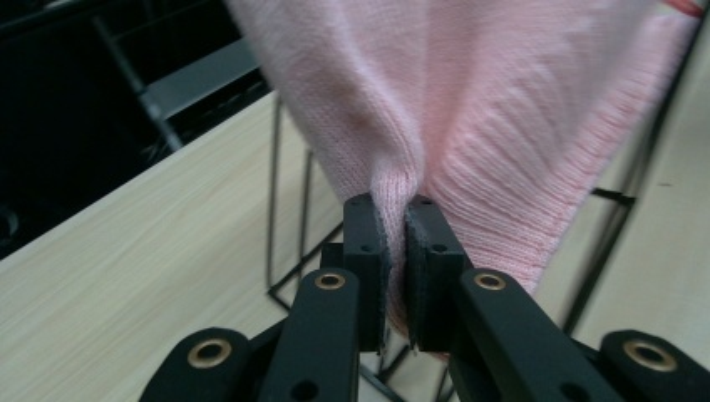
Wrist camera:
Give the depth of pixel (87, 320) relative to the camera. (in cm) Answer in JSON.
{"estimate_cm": 26}
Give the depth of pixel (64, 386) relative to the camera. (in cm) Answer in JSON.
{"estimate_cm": 22}
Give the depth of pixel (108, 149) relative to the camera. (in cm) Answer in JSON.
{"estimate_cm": 120}
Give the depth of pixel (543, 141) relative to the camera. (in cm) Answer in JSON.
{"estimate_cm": 10}
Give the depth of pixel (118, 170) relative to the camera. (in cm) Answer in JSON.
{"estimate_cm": 126}
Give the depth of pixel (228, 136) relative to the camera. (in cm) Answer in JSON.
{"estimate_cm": 41}
